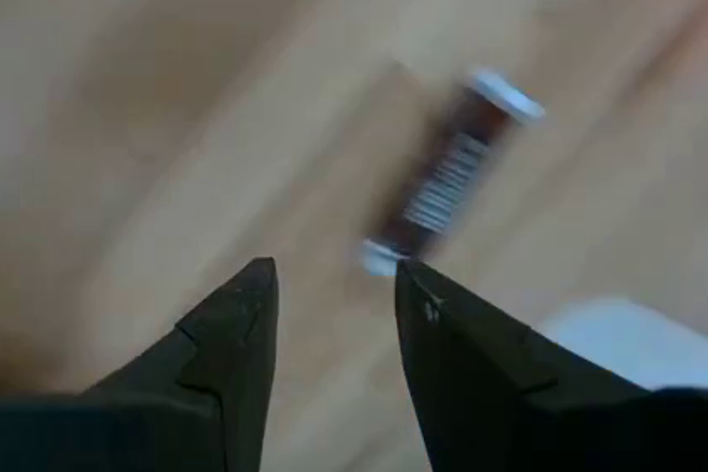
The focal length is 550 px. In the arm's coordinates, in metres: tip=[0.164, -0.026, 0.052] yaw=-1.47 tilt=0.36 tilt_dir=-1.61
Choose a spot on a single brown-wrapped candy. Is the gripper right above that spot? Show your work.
Single brown-wrapped candy: pixel (449, 177)
Going straight down, the gripper lands at: (243, 168)
Gap right in the picture ≈ 0.077 m
Gap up in the picture ≈ -0.013 m
Picture right, in the arm's axes = (cos(yaw), sin(yaw)) = (cos(-1.47), sin(-1.47)) = (0.101, -0.995)
Picture up, in the arm's axes = (-sin(yaw), cos(yaw)) = (0.995, 0.101)
Move = gap right × picture right + gap up × picture up = 0.077 × (0.101, -0.995) + (-0.013) × (0.995, 0.101) = (-0.005, -0.078) m
New position = tip + move = (0.164, -0.026) + (-0.005, -0.078) = (0.159, -0.104) m
Length of the move = √((-0.005)² + (-0.078)²) = 0.078 m
Lined up (within 0.02 m)? 0.078 ≥ 0.02, so no
